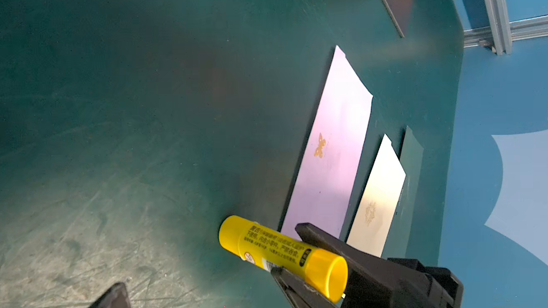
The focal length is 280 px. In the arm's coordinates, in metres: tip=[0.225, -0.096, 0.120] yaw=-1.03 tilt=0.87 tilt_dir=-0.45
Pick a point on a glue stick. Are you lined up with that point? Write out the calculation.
Glue stick: pixel (277, 251)
Going straight down, the gripper lands at: (136, 203)
Gap right in the image: about 0.068 m
Gap up in the image: about -0.032 m
Image right, in the arm's axes = (cos(yaw), sin(yaw)) = (cos(-1.03), sin(-1.03)) = (0.515, -0.857)
Image up, in the arm's axes = (-sin(yaw), cos(yaw)) = (0.857, 0.515)
Move = gap right * image right + gap up * image up = 0.068 * (0.515, -0.857) + (-0.032) * (0.857, 0.515) = (0.008, -0.075) m
New position = tip + move = (0.225, -0.096) + (0.008, -0.075) = (0.233, -0.171) m
Distance to move = sqrt(0.008^2 + (-0.075)^2) = 0.075 m
Lined up (within 0.02 m)? 0.075 >= 0.02, so no
